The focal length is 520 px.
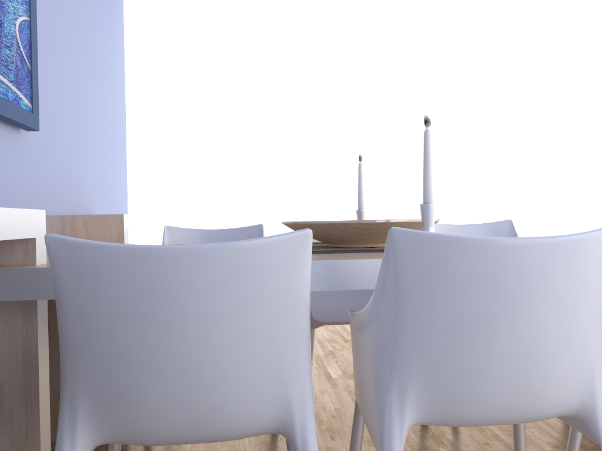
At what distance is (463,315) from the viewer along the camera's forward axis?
35.3 inches

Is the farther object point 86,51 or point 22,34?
point 86,51

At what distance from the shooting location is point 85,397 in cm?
88

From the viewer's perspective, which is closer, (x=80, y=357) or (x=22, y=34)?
(x=80, y=357)

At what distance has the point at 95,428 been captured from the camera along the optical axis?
89 centimetres

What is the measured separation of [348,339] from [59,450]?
8.94 ft

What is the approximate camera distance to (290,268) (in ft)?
2.88

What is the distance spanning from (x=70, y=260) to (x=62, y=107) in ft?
6.87

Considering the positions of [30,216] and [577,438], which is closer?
[30,216]

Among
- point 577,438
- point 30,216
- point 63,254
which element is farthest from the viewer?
point 577,438

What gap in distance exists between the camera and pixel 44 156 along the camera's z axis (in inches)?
94.2

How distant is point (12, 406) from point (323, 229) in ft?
2.83

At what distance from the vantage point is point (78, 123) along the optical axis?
9.49 ft

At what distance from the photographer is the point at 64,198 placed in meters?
2.65

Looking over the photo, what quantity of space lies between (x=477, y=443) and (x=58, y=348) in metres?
1.56

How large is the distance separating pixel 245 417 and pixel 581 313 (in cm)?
62

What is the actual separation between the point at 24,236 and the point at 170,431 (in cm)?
51

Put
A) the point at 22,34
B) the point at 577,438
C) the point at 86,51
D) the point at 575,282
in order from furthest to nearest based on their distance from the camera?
the point at 86,51 → the point at 22,34 → the point at 577,438 → the point at 575,282

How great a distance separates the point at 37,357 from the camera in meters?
1.13

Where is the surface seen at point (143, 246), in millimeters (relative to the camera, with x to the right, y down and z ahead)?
(-244, 32, 807)

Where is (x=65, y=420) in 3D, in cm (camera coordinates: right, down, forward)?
(-40, 33, 89)

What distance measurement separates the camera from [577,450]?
1.33 meters

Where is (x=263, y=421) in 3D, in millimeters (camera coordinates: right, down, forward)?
(-67, 348, 921)
